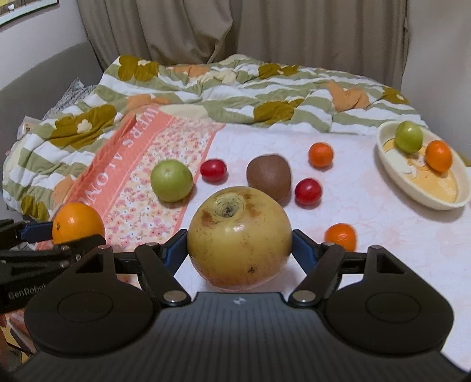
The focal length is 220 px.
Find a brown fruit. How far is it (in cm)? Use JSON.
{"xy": [268, 173], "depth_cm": 24.4}
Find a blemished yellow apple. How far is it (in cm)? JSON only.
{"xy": [239, 239], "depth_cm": 10.5}
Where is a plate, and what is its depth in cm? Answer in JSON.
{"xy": [406, 166], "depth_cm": 27.5}
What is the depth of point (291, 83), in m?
0.94
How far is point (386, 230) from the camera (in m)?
0.21
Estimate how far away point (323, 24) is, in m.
1.00
